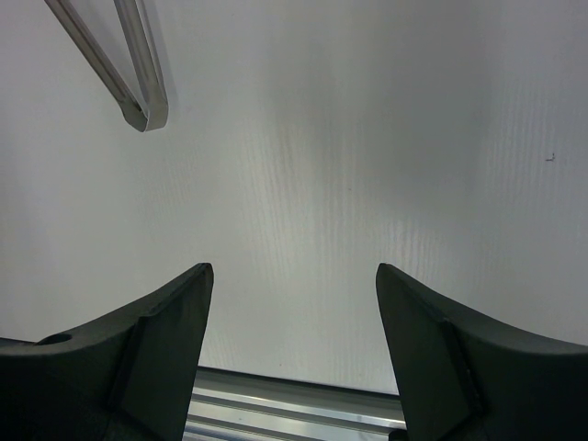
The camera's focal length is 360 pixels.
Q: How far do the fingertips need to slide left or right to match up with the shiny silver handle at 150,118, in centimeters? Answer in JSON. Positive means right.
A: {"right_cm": -10.1}
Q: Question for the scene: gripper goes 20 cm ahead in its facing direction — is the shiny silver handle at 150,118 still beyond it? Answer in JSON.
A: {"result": false}
